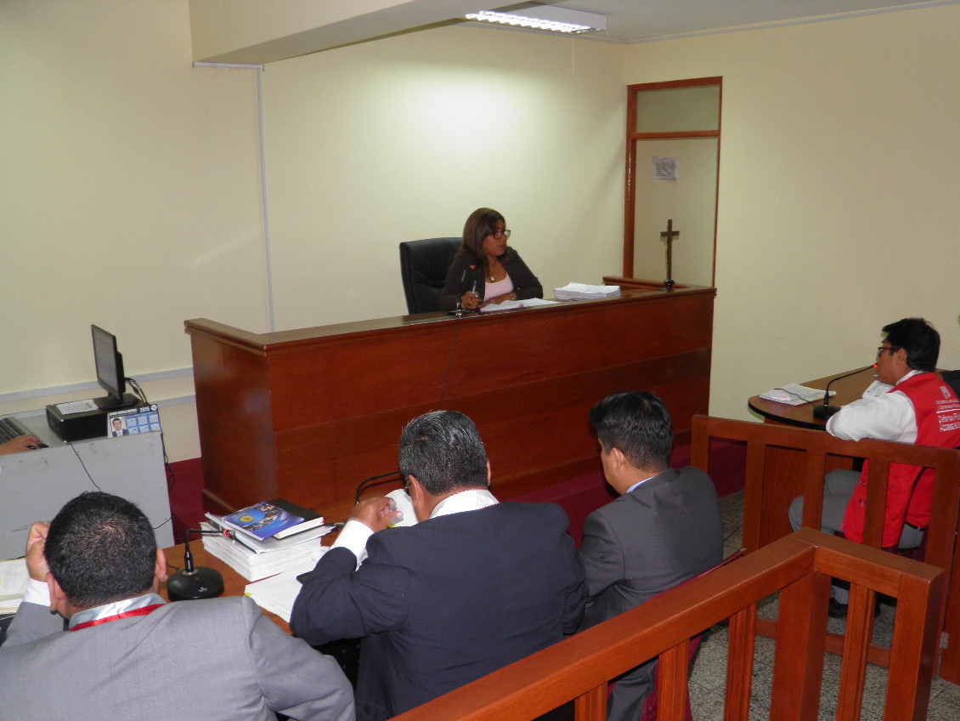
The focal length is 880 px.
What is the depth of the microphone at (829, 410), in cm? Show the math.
Edge pixels: (872, 364), (821, 420)
Real size across the line of sight ~ 35.4 cm
Apparent size = sqrt((872 - 821)**2 + (420 - 364)**2) = 76 px
Depth = focal length * real size / apparent size = 880 * 35.4 / 76 = 409.9 cm
